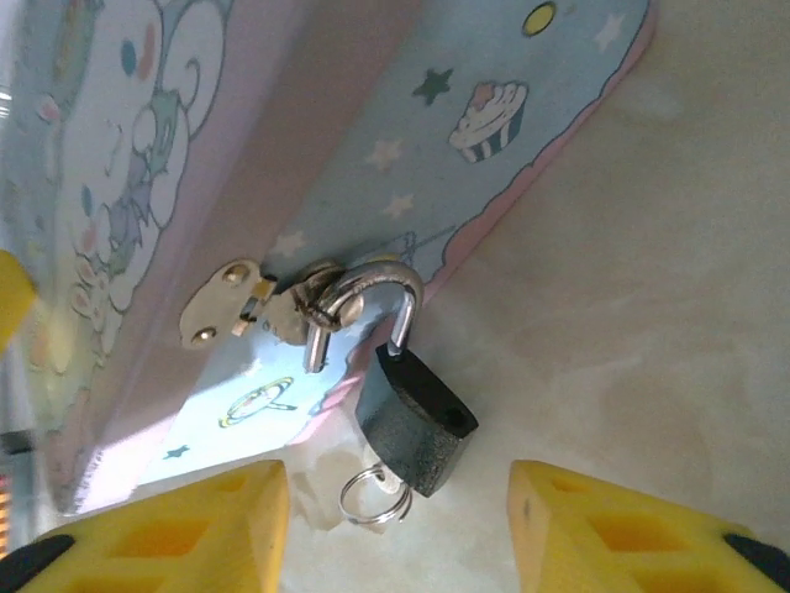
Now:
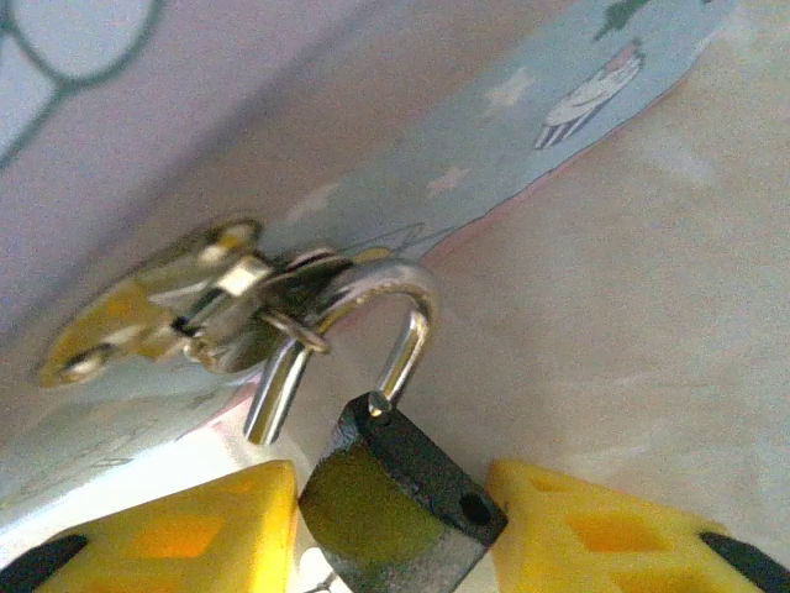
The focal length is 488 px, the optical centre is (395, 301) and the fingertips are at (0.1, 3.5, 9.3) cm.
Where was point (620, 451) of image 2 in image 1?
[618, 364]
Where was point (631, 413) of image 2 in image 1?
[625, 330]
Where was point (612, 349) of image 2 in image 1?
[607, 277]
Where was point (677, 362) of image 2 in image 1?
[662, 281]
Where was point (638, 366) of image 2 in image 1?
[630, 288]
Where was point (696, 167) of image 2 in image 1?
[676, 106]
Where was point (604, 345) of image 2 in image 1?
[600, 275]
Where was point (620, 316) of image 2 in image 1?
[612, 250]
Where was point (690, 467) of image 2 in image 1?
[681, 375]
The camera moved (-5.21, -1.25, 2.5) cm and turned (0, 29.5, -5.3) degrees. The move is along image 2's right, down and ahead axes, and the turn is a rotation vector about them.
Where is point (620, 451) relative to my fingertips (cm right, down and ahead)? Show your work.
Match in image 1: (618, 364)
Lens distortion: small
With the camera's turn undone = (618, 364) rotated by (0, -29.5, 5.3) degrees = (347, 366)
Shift in x = 347 − 620 = -273 px
Pixels from centre = 347 − 395 = -48 px
Depth = (focal length × move right − pixels from centre × move ahead) ÷ shift = (488 × (-5.21) − (-48) × 2.5) ÷ (-273) = (-2542.48 − (-120)) ÷ (-273) = -2422.48 ÷ (-273) = 8.9 cm
Right of the camera = (x − centre x) × depth ÷ focal length = (620 − 395) × 8.9 ÷ 488 = 4.1 cm
Down from the camera = (y − centre y) × depth ÷ focal length = (451 − 301) × 8.9 ÷ 488 = 2.7 cm
Offset = (right, down, depth) − fingertips = (4.1, 2.7, 8.9) − (0.1, 3.5, 9.3) = (4.0, -0.8, -0.4) cm
Between the fingers? maybe
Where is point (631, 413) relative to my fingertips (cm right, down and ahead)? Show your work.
Match in image 1: (625, 330)
Lens distortion: small
With the camera's turn undone = (625, 330) rotated by (0, -29.5, 5.3) degrees = (356, 335)
Shift in x = 356 − 631 = -275 px
Pixels from centre = 356 − 395 = -39 px
Depth = (focal length × move right − pixels from centre × move ahead) ÷ shift = (488 × (-5.21) − (-39) × 2.5) ÷ (-275) = (-2542.48 − (-97.5)) ÷ (-275) = -2444.98 ÷ (-275) = 8.9 cm
Right of the camera = (x − centre x) × depth ÷ focal length = (631 − 395) × 8.9 ÷ 488 = 4.3 cm
Down from the camera = (y − centre y) × depth ÷ focal length = (413 − 301) × 8.9 ÷ 488 = 2.0 cm
Offset = (right, down, depth) − fingertips = (4.3, 2.0, 8.9) − (0.1, 3.5, 9.3) = (4.2, -1.5, -0.4) cm
Between the fingers? maybe
